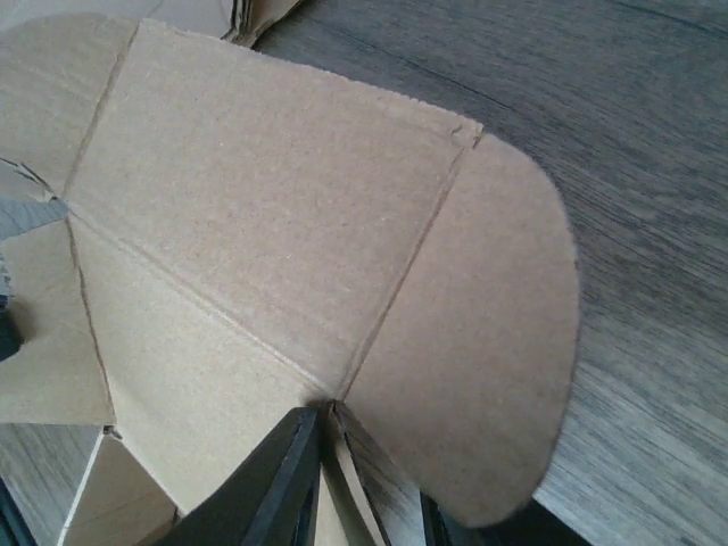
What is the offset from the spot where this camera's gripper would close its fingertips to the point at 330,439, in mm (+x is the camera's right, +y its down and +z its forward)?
(-8, -2, -9)

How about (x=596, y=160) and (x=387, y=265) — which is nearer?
(x=387, y=265)

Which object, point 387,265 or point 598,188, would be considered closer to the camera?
point 387,265

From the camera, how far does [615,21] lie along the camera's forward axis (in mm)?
150

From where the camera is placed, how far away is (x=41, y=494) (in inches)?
12.94

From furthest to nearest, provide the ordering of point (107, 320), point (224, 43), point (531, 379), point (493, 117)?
point (493, 117)
point (107, 320)
point (224, 43)
point (531, 379)

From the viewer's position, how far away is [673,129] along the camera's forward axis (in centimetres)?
14.1

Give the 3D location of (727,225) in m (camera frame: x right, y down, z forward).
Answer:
(0.111, -0.014, 0.133)

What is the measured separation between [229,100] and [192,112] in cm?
1.1

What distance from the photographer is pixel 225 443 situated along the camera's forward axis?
122mm

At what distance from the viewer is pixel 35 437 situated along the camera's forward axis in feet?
1.104

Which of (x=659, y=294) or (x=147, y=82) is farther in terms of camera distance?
(x=659, y=294)

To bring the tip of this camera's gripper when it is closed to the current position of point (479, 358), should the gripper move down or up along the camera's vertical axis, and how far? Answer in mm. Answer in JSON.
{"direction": "up", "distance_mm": 21}

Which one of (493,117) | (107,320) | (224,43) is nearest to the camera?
(224,43)

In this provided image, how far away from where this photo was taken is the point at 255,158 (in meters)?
0.098

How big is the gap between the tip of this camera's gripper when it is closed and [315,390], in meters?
0.017

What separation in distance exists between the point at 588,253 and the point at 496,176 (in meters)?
0.096

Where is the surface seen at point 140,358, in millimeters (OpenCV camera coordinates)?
(-68, 26, 135)

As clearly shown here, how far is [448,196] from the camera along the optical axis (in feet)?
0.254

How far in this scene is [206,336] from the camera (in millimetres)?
108

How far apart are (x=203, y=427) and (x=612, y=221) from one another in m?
0.145

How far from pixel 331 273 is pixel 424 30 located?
14.6 centimetres

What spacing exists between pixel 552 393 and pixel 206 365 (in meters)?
0.083

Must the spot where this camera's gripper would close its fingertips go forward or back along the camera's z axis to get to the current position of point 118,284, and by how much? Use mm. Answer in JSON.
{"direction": "forward", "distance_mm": 31}

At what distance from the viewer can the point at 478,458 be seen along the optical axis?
0.218 ft

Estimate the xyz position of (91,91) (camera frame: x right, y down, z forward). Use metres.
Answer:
(-0.076, -0.051, 0.124)

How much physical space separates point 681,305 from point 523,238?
102mm
